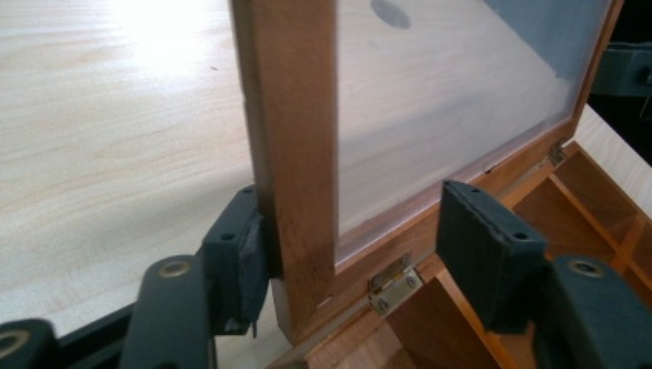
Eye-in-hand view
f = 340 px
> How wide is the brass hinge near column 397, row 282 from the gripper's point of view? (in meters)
0.011 m
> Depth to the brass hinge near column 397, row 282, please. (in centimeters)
10.9 cm
